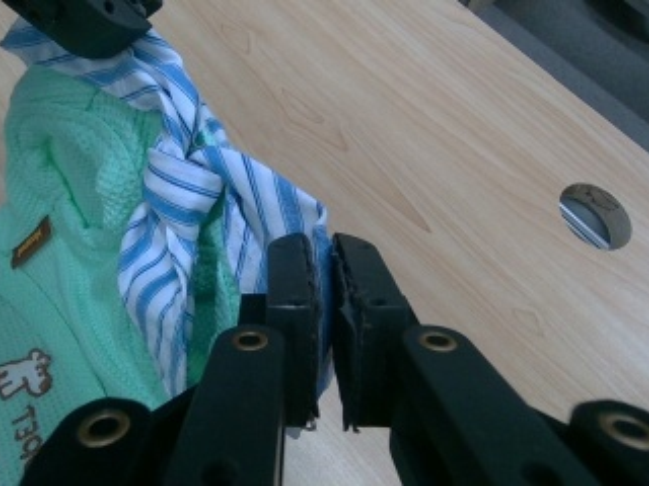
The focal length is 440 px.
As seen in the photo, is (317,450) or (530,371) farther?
(530,371)

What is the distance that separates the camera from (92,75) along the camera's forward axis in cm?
12.5

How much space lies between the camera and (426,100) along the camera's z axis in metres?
0.314

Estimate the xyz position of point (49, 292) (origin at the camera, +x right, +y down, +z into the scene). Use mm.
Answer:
(-127, 23, 191)

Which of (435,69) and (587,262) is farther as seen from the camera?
(435,69)

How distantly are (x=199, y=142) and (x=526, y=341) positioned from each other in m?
0.216

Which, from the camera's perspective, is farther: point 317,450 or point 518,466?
point 317,450

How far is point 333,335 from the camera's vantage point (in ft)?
0.286

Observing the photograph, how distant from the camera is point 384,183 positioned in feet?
0.901

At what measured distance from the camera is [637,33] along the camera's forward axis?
54.34 inches

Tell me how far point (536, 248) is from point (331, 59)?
183mm

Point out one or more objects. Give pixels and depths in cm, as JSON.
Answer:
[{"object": "small brown tag", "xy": [31, 241], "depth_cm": 19.6}]

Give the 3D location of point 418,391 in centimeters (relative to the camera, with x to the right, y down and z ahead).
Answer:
(1.3, 2.1, 6.2)

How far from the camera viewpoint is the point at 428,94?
0.317 meters

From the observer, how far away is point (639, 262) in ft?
0.954

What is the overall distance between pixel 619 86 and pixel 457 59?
3.872ft

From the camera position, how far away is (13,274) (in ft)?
0.640

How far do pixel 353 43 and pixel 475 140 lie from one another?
11.2cm
